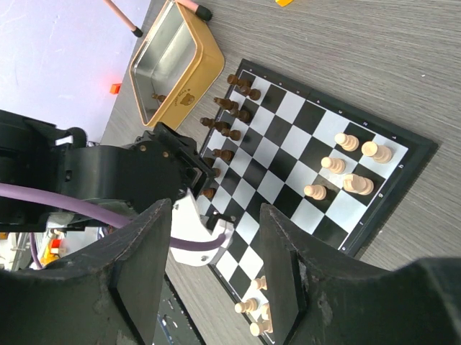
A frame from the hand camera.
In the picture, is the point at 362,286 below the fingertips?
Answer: yes
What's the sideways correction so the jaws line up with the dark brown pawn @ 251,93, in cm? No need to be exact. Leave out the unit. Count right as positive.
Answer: 4
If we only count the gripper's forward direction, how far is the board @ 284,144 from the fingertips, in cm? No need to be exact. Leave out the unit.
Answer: 19
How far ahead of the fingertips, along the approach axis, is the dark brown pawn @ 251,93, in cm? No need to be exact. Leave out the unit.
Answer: 26
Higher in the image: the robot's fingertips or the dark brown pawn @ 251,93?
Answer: the dark brown pawn @ 251,93
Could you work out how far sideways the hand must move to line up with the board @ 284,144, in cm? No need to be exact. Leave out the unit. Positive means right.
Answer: 8
